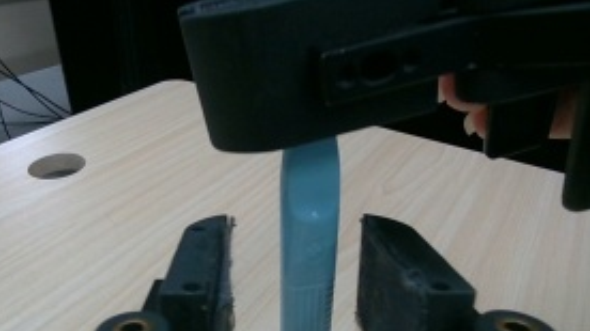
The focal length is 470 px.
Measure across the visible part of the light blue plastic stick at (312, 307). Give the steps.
Real size: about 1.1 cm
Edges: (283, 307), (330, 307)
Size in pixels = 330 - 283 = 47 px
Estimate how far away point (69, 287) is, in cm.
28.8
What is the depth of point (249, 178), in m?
0.40
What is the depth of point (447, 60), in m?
0.06
